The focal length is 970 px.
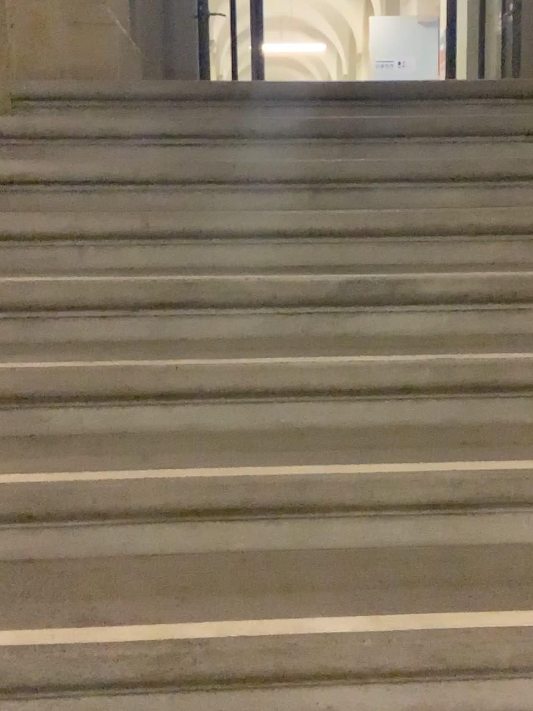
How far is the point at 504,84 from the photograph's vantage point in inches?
135

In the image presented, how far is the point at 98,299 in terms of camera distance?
94.6 inches

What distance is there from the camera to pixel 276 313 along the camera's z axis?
7.76 ft

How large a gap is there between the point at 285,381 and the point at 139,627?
746 millimetres

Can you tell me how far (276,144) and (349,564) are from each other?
1.71m

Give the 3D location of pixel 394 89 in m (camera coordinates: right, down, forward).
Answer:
(0.46, -0.94, 3.39)

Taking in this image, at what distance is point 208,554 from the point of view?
5.87 ft

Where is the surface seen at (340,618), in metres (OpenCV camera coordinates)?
(0.12, 0.41, 1.55)

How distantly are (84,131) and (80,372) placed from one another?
1248 mm

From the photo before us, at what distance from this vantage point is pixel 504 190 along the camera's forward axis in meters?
2.86

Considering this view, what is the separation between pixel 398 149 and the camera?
3.09m

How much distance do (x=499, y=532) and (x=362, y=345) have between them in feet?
2.02

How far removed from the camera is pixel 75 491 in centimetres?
185

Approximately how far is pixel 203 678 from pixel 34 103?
231cm

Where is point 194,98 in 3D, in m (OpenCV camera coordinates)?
(-0.25, -0.90, 3.37)

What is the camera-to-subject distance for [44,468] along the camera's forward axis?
75.6 inches

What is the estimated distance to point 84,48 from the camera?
12.2ft
